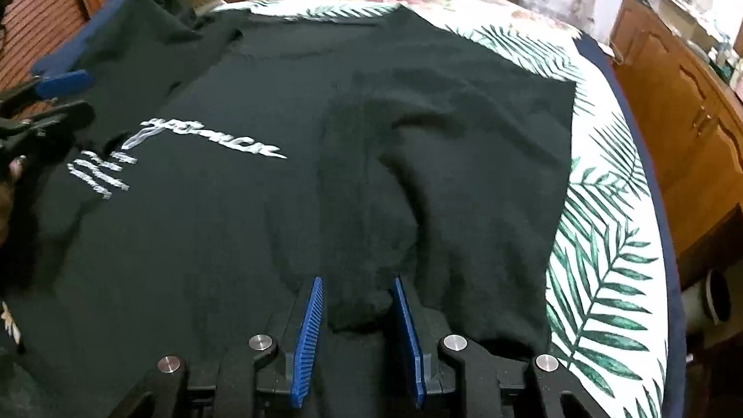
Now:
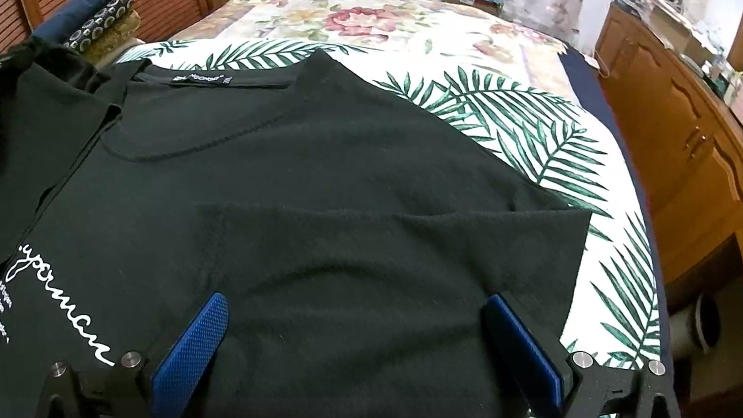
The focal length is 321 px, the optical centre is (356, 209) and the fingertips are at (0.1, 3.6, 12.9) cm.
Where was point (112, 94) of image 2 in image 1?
[226, 27]
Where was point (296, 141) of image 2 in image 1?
[396, 50]
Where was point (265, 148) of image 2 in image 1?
[375, 52]
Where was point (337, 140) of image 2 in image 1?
[421, 50]
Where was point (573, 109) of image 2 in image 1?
[568, 53]
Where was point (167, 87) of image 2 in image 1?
[281, 23]
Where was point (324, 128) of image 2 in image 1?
[412, 44]
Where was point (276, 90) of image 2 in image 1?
[371, 26]
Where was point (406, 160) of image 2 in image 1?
[465, 60]
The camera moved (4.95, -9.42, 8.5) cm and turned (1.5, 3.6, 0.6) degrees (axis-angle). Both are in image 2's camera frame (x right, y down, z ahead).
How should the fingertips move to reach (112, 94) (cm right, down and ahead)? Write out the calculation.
In image 1: (226, 27)
Lens distortion: too large to triangulate
Depth by eye ≈ 20.7 cm
Right of the camera ≈ -21.7 cm
Down from the camera ≈ -10.2 cm
Offset = (right, down, depth) - fingertips = (-21.7, -10.2, 20.7) - (0.1, 3.6, 12.9) = (-21.8, -13.8, 7.8) cm
Would closing now pinch that exact spot? no
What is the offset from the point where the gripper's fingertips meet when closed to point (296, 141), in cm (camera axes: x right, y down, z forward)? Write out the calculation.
In image 1: (396, 50)
Lens distortion: too large to triangulate
Depth by eye ≈ 17.0 cm
Right of the camera ≈ -3.3 cm
Down from the camera ≈ -3.7 cm
Offset = (right, down, depth) - fingertips = (-3.3, -3.7, 17.0) - (0.1, 3.6, 12.9) = (-3.4, -7.3, 4.1) cm
Would closing now pinch that exact spot? no
